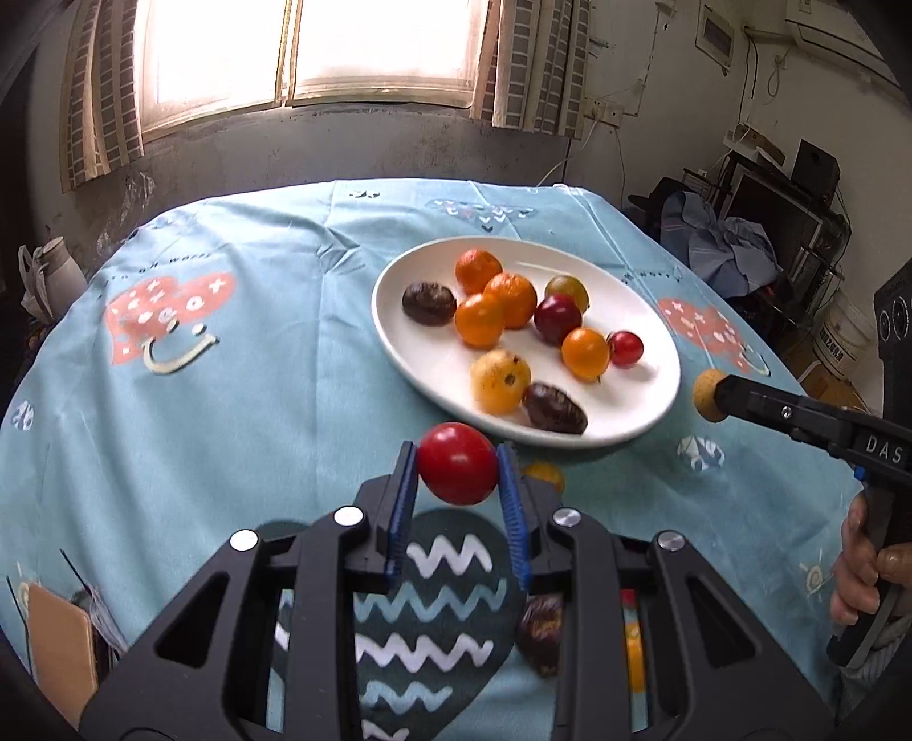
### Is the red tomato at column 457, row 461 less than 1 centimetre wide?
no

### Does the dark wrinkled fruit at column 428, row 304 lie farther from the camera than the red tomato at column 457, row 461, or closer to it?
farther

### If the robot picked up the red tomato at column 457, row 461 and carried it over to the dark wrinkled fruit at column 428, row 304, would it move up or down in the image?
up

